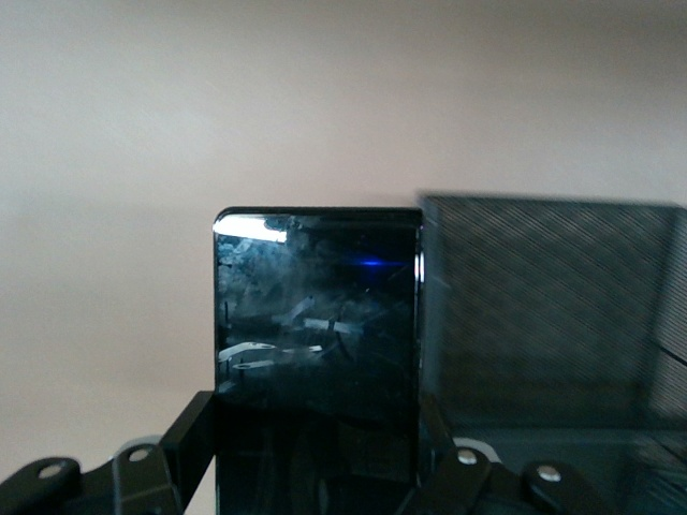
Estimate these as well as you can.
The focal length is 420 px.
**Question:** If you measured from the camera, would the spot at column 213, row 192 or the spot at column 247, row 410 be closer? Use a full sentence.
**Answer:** Checking the spot at column 213, row 192 against the spot at column 247, row 410, the one with less depth is the spot at column 247, row 410.

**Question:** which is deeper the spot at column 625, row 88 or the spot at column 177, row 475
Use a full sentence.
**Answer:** Depth comparison of the spot at column 625, row 88 and the spot at column 177, row 475: the farther is the spot at column 625, row 88.

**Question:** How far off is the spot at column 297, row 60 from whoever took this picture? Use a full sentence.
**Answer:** The spot at column 297, row 60 appears at a camera distance of 35.5 centimeters.

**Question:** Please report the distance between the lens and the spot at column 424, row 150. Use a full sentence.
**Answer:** Measured from the camera, the spot at column 424, row 150 is 36.9 centimeters away.

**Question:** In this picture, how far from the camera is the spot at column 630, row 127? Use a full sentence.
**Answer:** The spot at column 630, row 127 has a depth from the camera of 36.7 centimeters.

